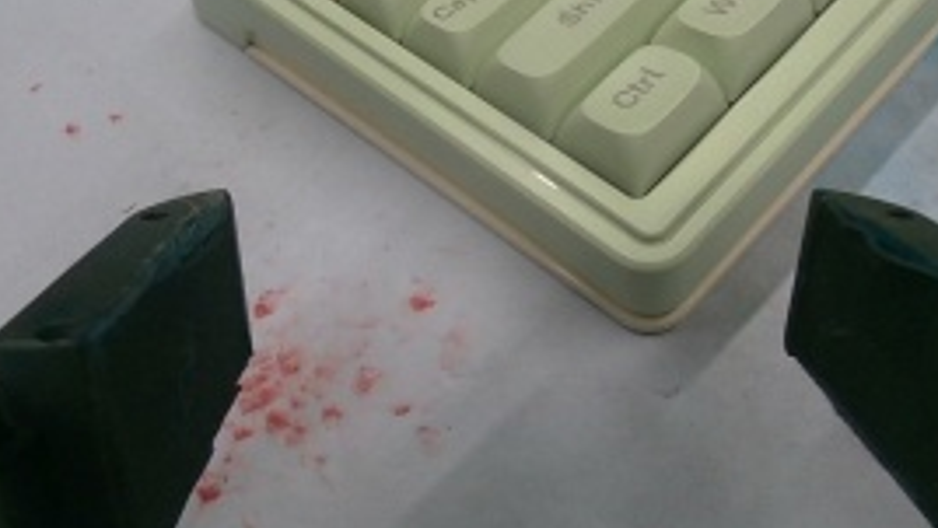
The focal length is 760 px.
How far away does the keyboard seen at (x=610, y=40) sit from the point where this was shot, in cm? Its depth is about 12.4 cm.
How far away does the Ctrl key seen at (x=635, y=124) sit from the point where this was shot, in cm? Its depth is about 11.4 cm.
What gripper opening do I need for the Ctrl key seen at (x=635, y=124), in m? Approximately 0.023 m.
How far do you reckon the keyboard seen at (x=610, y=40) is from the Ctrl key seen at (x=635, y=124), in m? Close to 0.019 m.
